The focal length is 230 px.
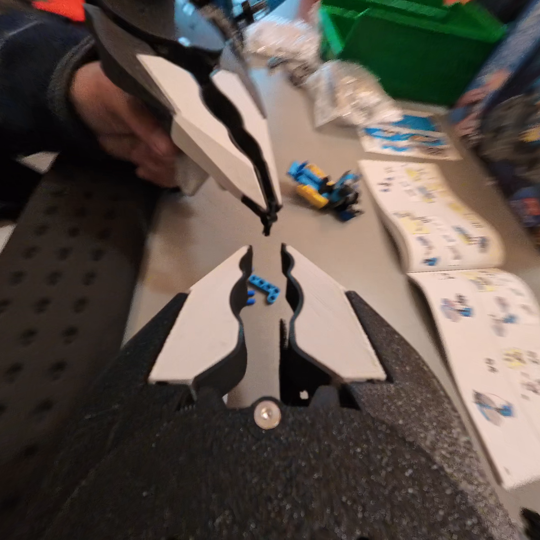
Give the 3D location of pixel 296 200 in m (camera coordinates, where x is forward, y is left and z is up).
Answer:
(0.278, -0.032, 0.086)

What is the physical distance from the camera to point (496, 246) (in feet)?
0.89

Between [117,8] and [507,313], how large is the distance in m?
0.39

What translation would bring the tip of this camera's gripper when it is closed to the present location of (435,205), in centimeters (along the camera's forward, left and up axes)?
(15.0, -22.1, 7.0)

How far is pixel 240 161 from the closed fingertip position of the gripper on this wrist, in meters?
0.06

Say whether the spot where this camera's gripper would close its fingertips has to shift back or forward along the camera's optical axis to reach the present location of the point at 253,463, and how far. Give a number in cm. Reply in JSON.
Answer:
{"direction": "back", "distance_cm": 10.8}

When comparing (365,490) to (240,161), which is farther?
(240,161)

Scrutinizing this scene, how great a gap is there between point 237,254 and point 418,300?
0.709ft

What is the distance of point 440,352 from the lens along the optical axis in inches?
8.58

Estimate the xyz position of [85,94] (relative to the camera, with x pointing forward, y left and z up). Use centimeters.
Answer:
(15.7, 12.8, 12.2)

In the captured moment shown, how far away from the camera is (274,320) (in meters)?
0.21

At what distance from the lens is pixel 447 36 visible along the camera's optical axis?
1.170 feet

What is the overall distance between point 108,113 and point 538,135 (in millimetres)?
502

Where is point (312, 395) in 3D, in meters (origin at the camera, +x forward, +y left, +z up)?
(0.074, -0.014, -0.041)

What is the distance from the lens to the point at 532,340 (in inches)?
9.08

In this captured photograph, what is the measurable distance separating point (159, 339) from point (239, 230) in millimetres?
182

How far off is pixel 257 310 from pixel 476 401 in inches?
8.21

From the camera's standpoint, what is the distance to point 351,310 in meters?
0.09

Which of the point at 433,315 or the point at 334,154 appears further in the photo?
the point at 334,154

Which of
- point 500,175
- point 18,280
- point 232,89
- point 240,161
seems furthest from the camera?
point 500,175

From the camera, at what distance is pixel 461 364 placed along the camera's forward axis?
0.21m

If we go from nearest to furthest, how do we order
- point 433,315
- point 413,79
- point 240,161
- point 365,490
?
point 365,490, point 240,161, point 433,315, point 413,79

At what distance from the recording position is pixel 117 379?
6.3 centimetres

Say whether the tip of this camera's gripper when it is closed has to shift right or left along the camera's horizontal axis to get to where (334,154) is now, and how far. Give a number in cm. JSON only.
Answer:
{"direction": "right", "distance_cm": 9.6}

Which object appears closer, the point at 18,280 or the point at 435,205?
the point at 18,280

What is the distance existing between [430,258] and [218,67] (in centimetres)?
26.3

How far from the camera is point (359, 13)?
46.7cm
